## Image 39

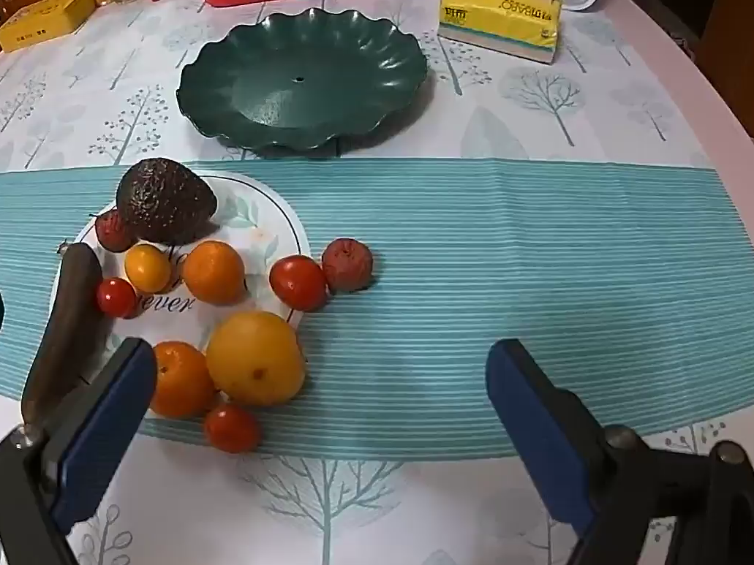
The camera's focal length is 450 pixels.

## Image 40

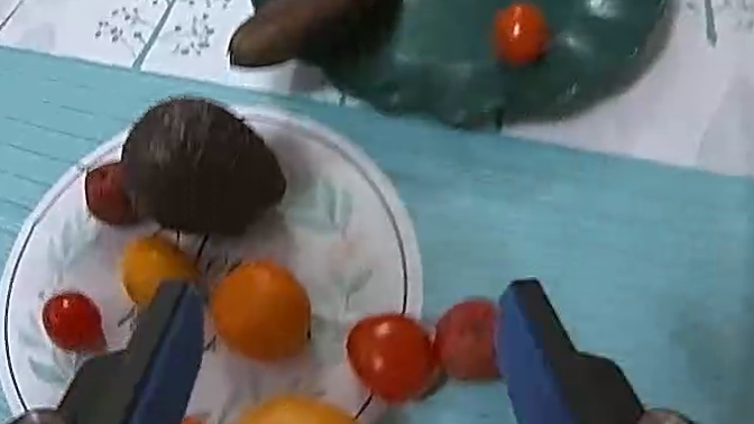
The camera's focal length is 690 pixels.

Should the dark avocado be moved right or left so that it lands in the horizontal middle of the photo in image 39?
right

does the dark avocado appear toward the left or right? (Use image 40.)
left

